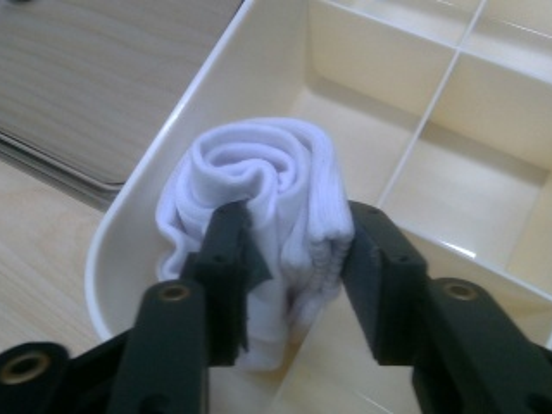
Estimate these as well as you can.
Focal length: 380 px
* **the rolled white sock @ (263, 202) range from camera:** 89 millimetres.
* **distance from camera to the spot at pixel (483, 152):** 164 millimetres.
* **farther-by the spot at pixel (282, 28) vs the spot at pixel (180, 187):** 42 millimetres.
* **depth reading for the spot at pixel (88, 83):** 194 millimetres.
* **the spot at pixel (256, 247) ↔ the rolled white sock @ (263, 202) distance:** 11 millimetres.
